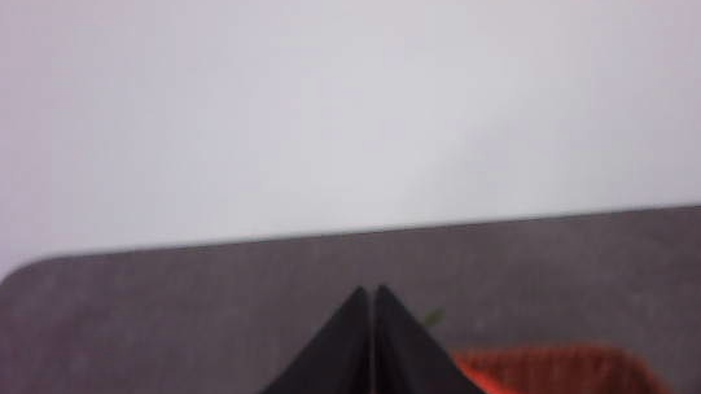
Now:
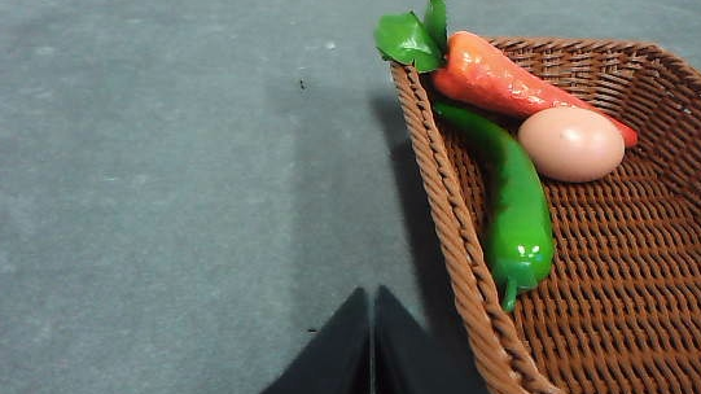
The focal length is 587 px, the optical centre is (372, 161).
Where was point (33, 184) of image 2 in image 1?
out of view
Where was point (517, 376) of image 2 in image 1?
out of view
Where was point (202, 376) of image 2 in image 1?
out of view
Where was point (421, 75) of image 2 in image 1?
out of view
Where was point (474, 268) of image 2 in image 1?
out of view
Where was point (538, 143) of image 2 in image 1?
out of view
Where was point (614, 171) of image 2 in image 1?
out of view
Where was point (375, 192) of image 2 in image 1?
out of view
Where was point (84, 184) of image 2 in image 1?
out of view
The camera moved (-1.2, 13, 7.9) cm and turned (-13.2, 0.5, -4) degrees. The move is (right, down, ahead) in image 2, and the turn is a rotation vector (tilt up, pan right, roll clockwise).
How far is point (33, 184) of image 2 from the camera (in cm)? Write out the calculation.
Same point in image 1: out of view, so can't triangulate
Estimated depth ≈ 34.2 cm
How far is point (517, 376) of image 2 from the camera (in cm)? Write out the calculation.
Same point in image 1: out of view, so can't triangulate
Estimated depth ≈ 17.5 cm
